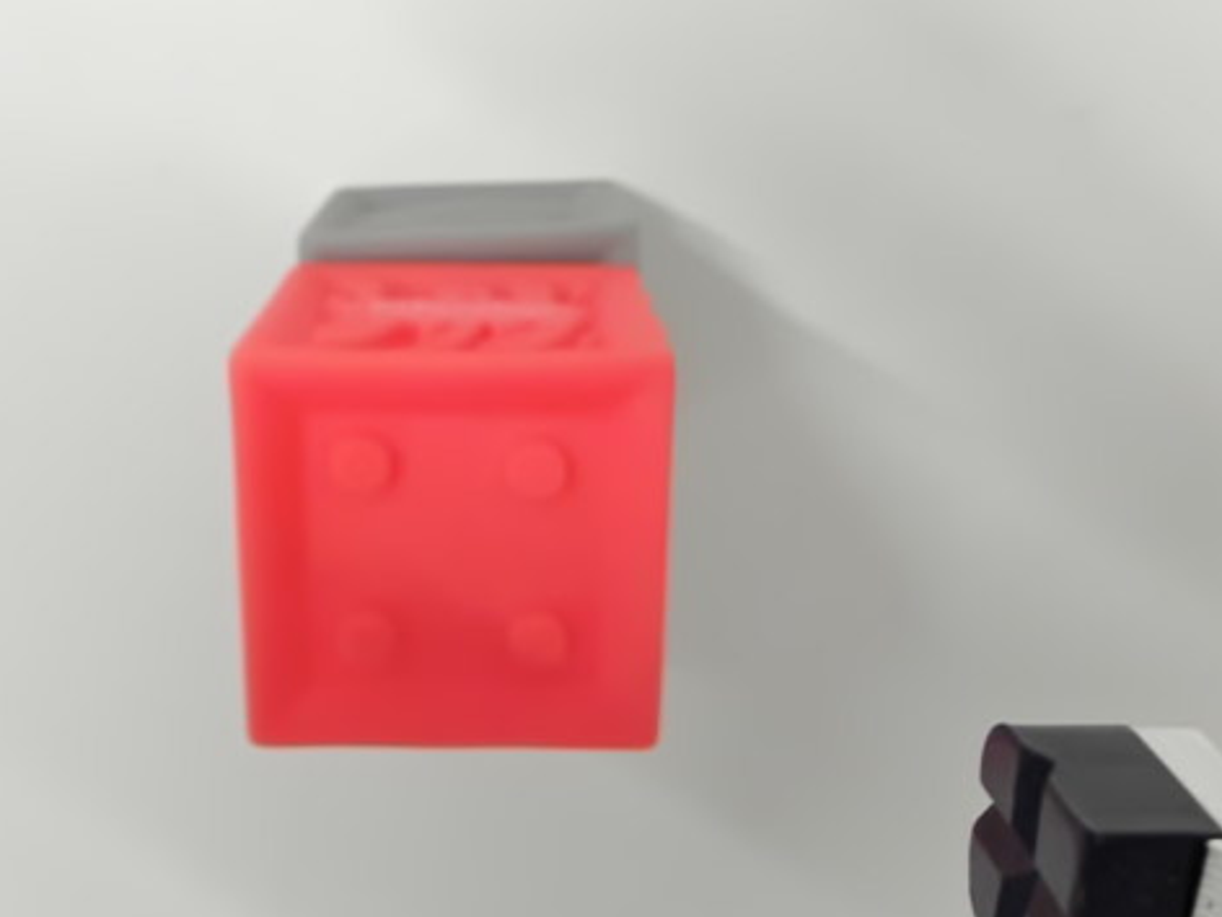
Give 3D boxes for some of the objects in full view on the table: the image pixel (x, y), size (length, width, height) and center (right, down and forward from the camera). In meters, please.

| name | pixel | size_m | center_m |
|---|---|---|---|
| gray block | [524, 221] | [0.056, 0.008, 0.051] | [-0.023, -0.043, 0.229] |

